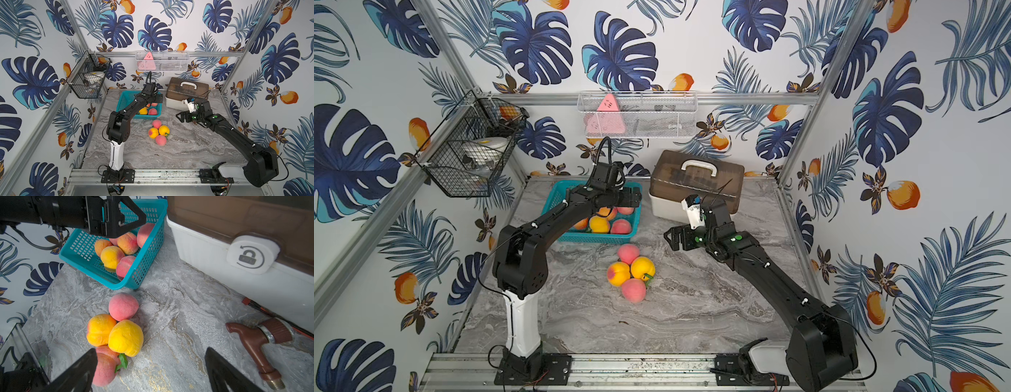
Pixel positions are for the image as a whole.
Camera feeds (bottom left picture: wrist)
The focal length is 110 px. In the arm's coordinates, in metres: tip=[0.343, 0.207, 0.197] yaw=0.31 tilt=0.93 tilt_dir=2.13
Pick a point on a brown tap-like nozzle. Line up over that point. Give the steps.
Brown tap-like nozzle: at (254, 340)
Where the gripper would land: (177, 348)
Error right in the image ≈ 0.140 m
Error up in the image ≈ 0.015 m
Image right, in the arm's axes = (cos(yaw), sin(yaw)) = (cos(0.31), sin(0.31)) = (0.952, 0.305)
Image up, in the arm's axes = (-sin(yaw), cos(yaw)) = (-0.305, 0.952)
Move = error right × image right + error up × image up = 0.140 × (0.952, 0.305) + 0.015 × (-0.305, 0.952) = (0.129, 0.057) m
New position = tip + move = (0.343, 0.207) + (0.129, 0.057) = (0.472, 0.264) m
Length of the move = √(0.129² + 0.057²) = 0.141 m
Lined up already (within 0.02 m)? 0.141 ≥ 0.02, so no
